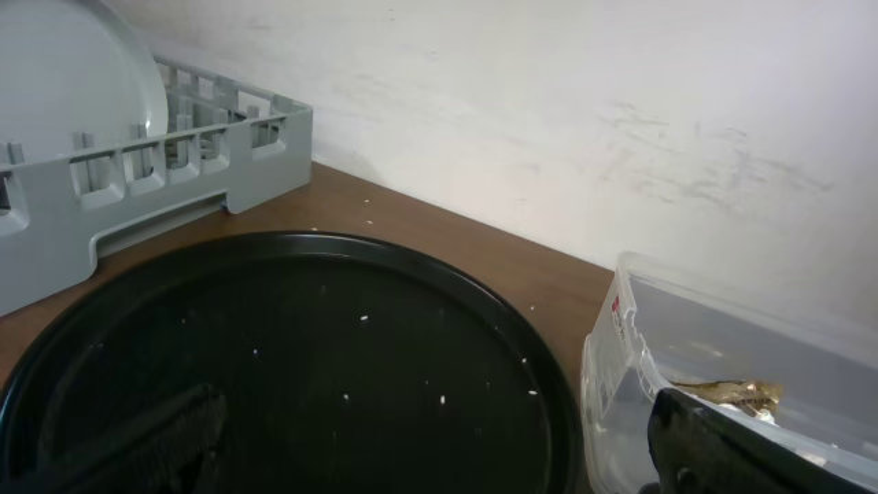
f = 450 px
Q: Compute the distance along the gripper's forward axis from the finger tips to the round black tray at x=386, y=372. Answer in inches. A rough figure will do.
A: 8
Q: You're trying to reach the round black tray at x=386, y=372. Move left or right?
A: left
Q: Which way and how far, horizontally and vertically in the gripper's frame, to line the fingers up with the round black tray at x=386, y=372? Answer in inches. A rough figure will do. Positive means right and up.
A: (-2, -6)
